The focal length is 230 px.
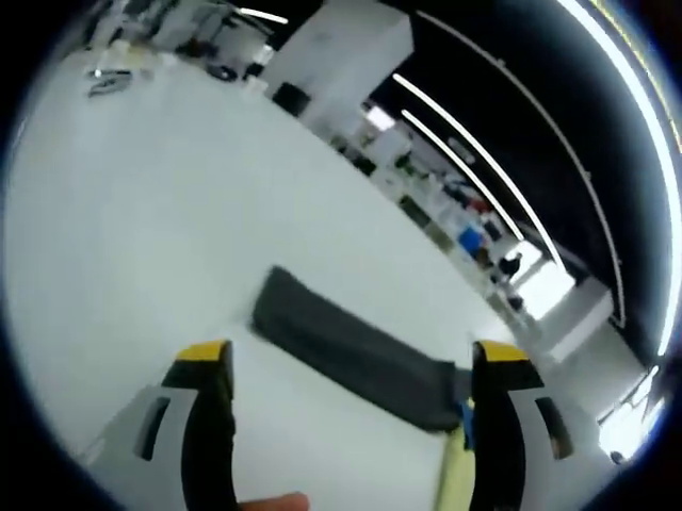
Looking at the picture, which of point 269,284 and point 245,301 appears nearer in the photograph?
point 245,301

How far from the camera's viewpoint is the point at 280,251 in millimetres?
277

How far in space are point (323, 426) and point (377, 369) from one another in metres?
0.106

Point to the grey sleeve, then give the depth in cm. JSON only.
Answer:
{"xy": [353, 356], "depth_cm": 22.8}

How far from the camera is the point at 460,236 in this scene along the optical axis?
2.391 metres

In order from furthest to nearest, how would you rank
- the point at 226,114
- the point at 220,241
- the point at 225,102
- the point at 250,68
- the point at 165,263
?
the point at 250,68 → the point at 225,102 → the point at 226,114 → the point at 220,241 → the point at 165,263

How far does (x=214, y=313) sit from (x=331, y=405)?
0.130m

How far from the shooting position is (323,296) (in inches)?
10.66

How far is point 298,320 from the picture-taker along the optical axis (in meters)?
0.215

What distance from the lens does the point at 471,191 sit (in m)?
8.097

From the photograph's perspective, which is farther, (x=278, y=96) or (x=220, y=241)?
(x=278, y=96)

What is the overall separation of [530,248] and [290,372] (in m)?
9.114

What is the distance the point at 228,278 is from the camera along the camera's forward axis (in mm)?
194

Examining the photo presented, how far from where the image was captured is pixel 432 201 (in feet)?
7.495

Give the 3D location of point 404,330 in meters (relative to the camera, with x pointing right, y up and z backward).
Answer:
(0.087, -0.132, -0.342)

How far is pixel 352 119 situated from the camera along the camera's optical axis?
220.2 cm

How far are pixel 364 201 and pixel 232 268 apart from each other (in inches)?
22.26

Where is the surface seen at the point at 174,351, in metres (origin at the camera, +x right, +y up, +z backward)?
(-0.125, -0.073, -0.111)
